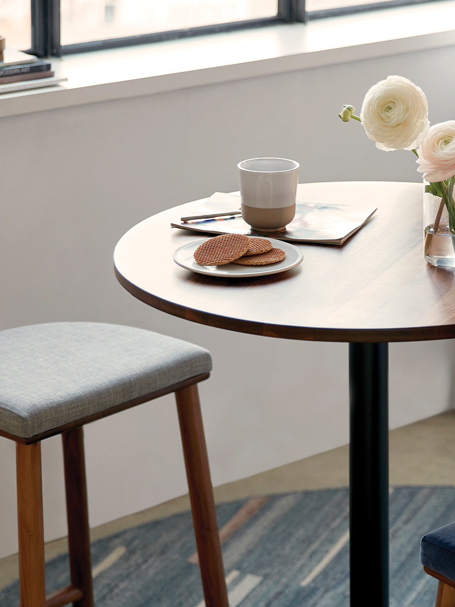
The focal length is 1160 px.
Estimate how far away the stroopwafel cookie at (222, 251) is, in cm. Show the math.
Edges: (194, 258), (250, 241)
Real size ≈ 8.3 cm
Size in pixels = sqrt((250 - 194)^2 + (258 - 241)^2) = 59 px
Depth = focal length * real size / size in pixels = 1160 * 8.3 / 59 = 163.2 cm
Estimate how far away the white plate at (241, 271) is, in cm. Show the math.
Edges: (174, 260), (303, 258)
Real size ≈ 18.2 cm
Size in pixels = sqrt((303 - 174)^2 + (260 - 258)^2) = 129 px
Depth = focal length * real size / size in pixels = 1160 * 18.2 / 129 = 163.7 cm
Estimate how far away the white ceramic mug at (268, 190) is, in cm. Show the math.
Edges: (268, 157), (268, 232)
Real size ≈ 11.5 cm
Size in pixels = 232 - 157 = 75 px
Depth = focal length * real size / size in pixels = 1160 * 11.5 / 75 = 177.9 cm
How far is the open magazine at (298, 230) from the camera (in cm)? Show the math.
Edges: (173, 225), (375, 208)
Real size ≈ 32.3 cm
Size in pixels = sqrt((375 - 173)^2 + (225 - 208)^2) = 203 px
Depth = focal length * real size / size in pixels = 1160 * 32.3 / 203 = 184.6 cm
